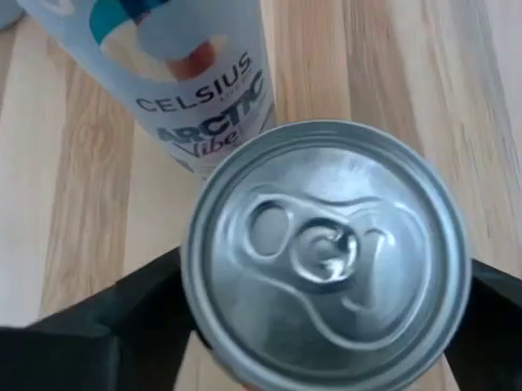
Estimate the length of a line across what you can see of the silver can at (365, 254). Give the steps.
Real size ≈ 5.6 cm
Edge pixels: (183, 257), (465, 253)
Size in the image = √((465 − 183)² + (257 − 253)²) = 282 px
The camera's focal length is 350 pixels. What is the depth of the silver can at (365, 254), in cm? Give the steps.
Depth = focal length × real size / size in the image = 350 × 5.6 / 282 = 7.0 cm
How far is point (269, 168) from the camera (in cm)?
7.4
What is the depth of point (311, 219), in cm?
6.9
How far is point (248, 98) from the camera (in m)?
0.119
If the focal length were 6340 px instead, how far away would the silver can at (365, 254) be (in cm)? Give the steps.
Depth = focal length × real size / size in the image = 6340 × 5.6 / 282 = 125.9 cm
